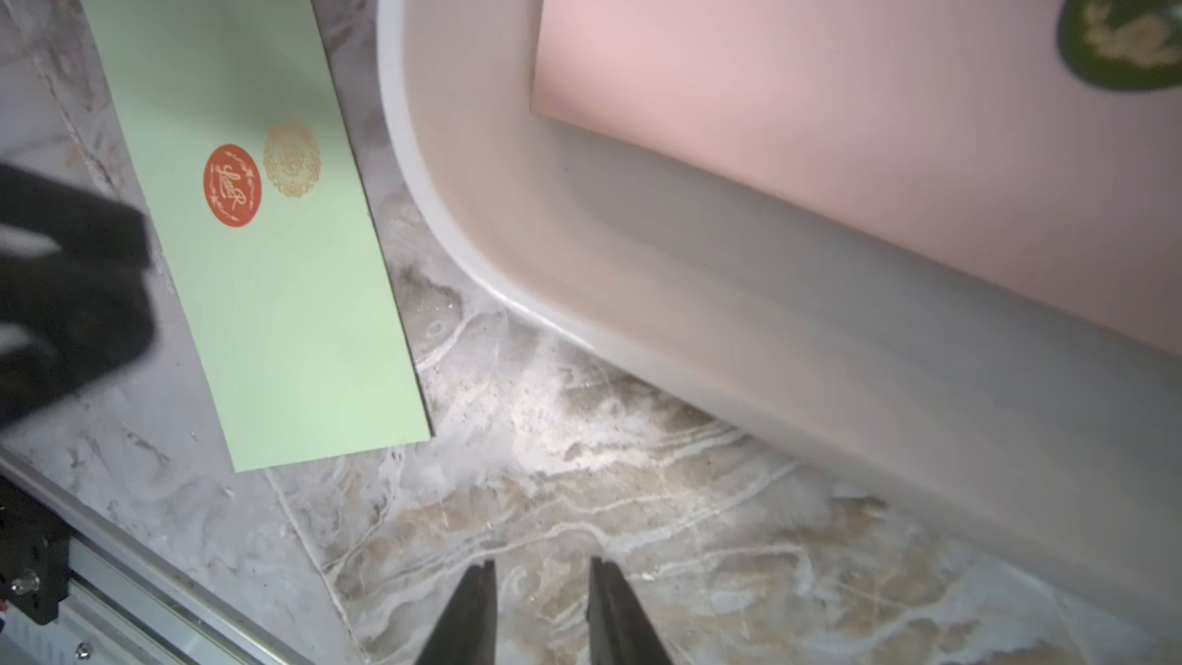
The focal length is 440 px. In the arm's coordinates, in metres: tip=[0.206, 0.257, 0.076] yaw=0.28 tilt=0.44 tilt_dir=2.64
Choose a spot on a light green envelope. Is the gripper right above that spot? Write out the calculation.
Light green envelope: at (276, 272)
Where the gripper would land: (602, 462)
Error right in the image ≈ -0.136 m
Error up in the image ≈ 0.060 m
Image right, in the arm's axes = (cos(yaw), sin(yaw)) = (cos(0.28), sin(0.28)) = (0.961, 0.276)
Image up, in the arm's axes = (-sin(yaw), cos(yaw)) = (-0.276, 0.961)
Move = error right × image right + error up × image up = -0.136 × (0.961, 0.276) + 0.060 × (-0.276, 0.961) = (-0.147, 0.020) m
New position = tip + move = (0.206, 0.257) + (-0.147, 0.020) = (0.059, 0.277) m
Length of the move = √((-0.147)² + 0.020²) = 0.148 m
Lined up (within 0.02 m)? 0.148 ≥ 0.02, so no
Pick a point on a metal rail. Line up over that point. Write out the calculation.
Metal rail: at (195, 639)
Where the gripper would land: (602, 462)
Error right in the image ≈ -0.222 m
Error up in the image ≈ -0.127 m
Image right, in the arm's axes = (cos(yaw), sin(yaw)) = (cos(0.28), sin(0.28)) = (0.961, 0.276)
Image up, in the arm's axes = (-sin(yaw), cos(yaw)) = (-0.276, 0.961)
Move = error right × image right + error up × image up = -0.222 × (0.961, 0.276) + (-0.127) × (-0.276, 0.961) = (-0.178, -0.183) m
New position = tip + move = (0.206, 0.257) + (-0.178, -0.183) = (0.028, 0.074) m
Length of the move = √((-0.178)² + (-0.183)²) = 0.255 m
Lined up already (within 0.02 m)? 0.255 ≥ 0.02, so no
